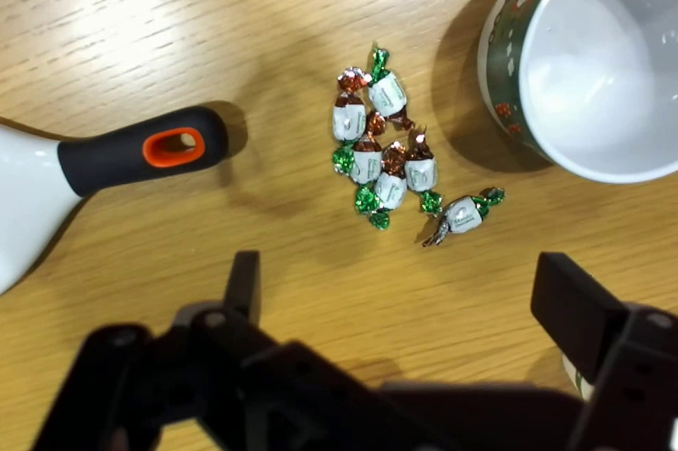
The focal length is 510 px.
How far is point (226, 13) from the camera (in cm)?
29.9
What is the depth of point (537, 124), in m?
0.238
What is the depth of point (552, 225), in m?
0.351
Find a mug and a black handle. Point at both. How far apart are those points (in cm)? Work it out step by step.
Mug: pixel (609, 52), depth ~ 30.5 cm
Black handle: pixel (128, 155), depth ~ 29.0 cm
Difference across the image ~ 29.0 cm
Depth difference = 30.5 - 29.0 = 1.5 cm
Total distance = sqrt(difference across the image**2 + depth difference**2) = sqrt(29.0**2 + 1.5**2) = 29.0 cm
